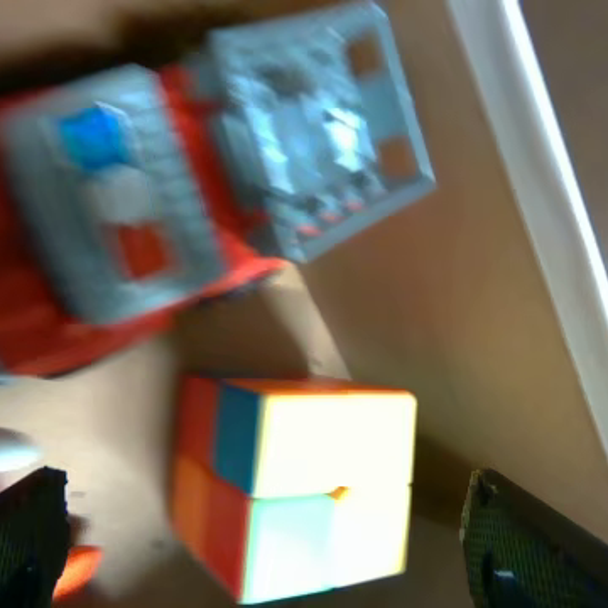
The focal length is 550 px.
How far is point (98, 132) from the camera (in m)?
0.090
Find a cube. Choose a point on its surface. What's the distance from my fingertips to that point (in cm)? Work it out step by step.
Where the fingertips would meet: at (253, 499), depth ≈ 9.5 cm
Cube: at (293, 446), depth ≈ 13.4 cm
Ahead = object depth - fingertip depth = 13.4 - 9.5 = 3.9 cm
Right of the fingertips ≈ 0.9 cm
Down from the fingertips ≈ 0.1 cm
Distance = √(ahead² + right² + down²) = √(3.9² + 0.9² + 0.1²) = 4.0 cm
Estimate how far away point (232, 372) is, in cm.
18.1
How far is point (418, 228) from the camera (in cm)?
13.6
